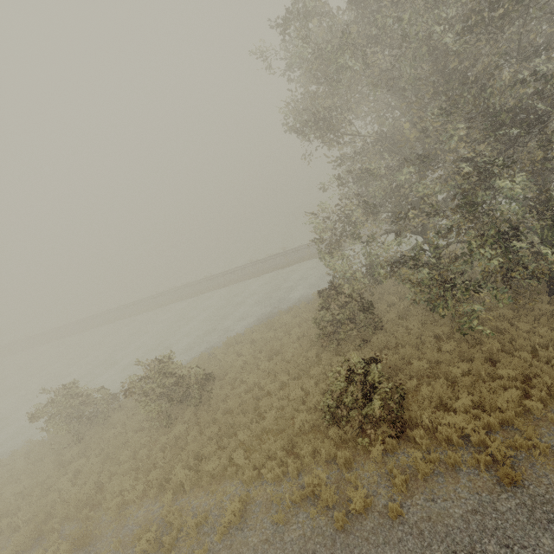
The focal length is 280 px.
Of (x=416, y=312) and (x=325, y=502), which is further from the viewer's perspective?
(x=416, y=312)

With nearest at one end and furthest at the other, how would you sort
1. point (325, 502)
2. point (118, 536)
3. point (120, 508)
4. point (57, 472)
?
point (325, 502), point (118, 536), point (120, 508), point (57, 472)

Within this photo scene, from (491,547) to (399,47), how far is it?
1313 cm

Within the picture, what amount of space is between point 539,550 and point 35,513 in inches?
607

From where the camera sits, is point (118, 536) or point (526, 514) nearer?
point (526, 514)

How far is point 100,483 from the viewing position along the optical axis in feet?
35.3

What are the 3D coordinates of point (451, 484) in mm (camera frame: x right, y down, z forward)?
(4302, 5113, 6832)

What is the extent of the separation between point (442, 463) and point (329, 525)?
3.36m

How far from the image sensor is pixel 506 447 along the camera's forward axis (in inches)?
281

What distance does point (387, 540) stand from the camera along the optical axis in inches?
247

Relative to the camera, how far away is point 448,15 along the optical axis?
7195mm

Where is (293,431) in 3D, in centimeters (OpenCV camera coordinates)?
(61, 555, 995)

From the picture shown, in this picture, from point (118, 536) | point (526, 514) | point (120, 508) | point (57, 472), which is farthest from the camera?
point (57, 472)

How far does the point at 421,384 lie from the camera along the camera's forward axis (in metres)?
10.1

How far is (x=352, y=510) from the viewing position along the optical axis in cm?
695

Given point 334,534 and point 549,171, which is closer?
point 334,534

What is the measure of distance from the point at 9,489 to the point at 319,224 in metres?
17.8

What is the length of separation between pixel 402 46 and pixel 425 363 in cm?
1059

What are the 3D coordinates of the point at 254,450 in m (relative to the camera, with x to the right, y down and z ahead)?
(-0.83, 6.26, 9.99)

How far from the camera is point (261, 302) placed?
24156 mm

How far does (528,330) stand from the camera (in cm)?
1048
